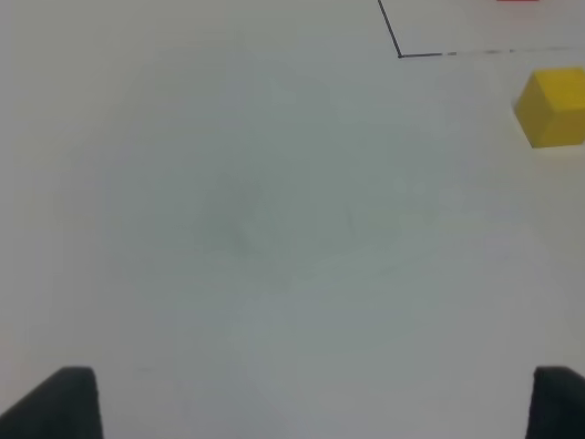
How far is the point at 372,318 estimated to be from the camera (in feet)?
1.277

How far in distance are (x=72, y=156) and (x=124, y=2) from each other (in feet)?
0.564

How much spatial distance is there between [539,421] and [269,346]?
0.872 feet

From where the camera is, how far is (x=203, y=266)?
1.326 feet

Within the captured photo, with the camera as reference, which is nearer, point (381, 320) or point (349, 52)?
point (381, 320)

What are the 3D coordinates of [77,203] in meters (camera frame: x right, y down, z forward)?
(-0.136, -0.010, 0.428)

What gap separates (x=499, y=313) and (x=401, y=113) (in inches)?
6.81

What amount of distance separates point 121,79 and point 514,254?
0.305 m

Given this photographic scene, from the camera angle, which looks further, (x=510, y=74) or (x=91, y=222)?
(x=510, y=74)

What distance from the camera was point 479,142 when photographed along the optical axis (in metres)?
0.485

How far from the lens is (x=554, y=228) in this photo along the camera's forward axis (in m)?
0.440

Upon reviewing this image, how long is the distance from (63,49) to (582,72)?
0.381 m

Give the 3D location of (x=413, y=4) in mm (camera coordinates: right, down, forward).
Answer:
(104, -184, 581)

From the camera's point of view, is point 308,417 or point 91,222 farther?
point 91,222

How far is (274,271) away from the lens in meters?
0.405

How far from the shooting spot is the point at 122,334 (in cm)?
37.3

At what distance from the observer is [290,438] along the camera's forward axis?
343 millimetres

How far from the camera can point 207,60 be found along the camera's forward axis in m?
0.521

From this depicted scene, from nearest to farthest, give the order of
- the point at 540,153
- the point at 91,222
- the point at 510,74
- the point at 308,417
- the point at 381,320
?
the point at 308,417
the point at 381,320
the point at 91,222
the point at 540,153
the point at 510,74

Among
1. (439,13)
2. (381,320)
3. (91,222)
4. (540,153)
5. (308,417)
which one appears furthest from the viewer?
(439,13)

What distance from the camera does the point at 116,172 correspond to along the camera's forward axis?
446mm

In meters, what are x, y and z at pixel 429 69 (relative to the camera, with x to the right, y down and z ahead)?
(0.108, -0.118, 0.531)

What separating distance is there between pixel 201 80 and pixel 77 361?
236 mm
